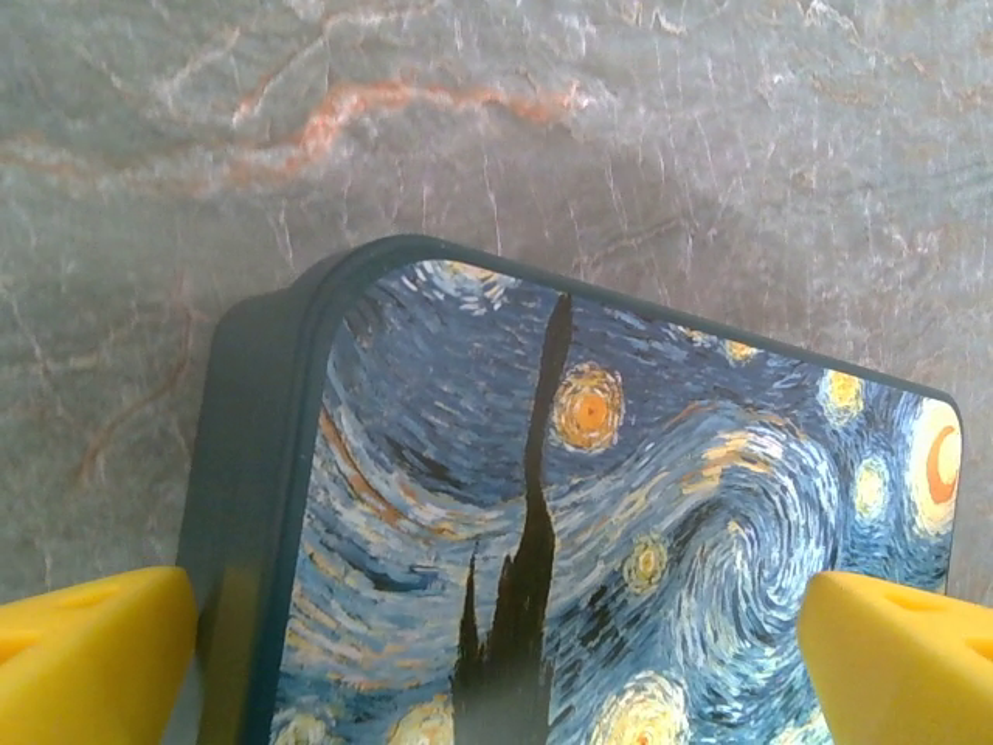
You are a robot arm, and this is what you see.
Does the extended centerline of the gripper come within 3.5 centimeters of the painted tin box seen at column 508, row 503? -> yes
